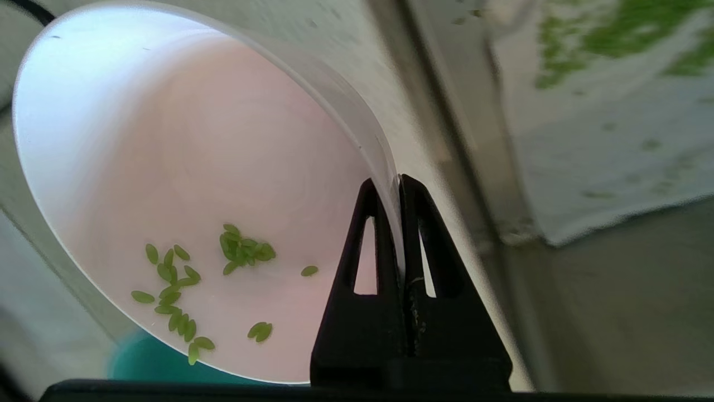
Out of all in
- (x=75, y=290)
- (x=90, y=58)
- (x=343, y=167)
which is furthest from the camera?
(x=75, y=290)

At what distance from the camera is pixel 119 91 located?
0.12 meters

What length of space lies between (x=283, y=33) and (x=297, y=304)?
12.3 centimetres

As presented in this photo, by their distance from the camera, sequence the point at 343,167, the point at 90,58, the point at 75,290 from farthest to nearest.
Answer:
1. the point at 75,290
2. the point at 343,167
3. the point at 90,58

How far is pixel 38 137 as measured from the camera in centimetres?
11.0

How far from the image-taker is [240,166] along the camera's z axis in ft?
0.50

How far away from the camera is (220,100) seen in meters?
0.14

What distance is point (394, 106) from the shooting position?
176 millimetres

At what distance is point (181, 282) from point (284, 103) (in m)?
0.09

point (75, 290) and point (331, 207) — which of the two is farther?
point (75, 290)

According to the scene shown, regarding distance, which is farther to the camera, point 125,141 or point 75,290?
point 75,290

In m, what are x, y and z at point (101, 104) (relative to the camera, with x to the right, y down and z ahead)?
(-0.086, -0.032, 0.119)

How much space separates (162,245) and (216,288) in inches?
1.12

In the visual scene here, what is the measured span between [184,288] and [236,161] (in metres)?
0.06

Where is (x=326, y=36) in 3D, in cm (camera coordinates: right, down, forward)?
(-1.5, -7.6, 16.6)

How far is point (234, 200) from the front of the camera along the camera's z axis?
160mm

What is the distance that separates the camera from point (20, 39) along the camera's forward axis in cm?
17.7

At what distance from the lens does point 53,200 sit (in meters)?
0.12

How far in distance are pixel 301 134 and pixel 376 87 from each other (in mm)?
53

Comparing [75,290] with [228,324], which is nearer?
[228,324]

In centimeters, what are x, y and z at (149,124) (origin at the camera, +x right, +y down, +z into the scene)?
(-8.0, -3.0, 13.8)

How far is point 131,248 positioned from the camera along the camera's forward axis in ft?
0.46
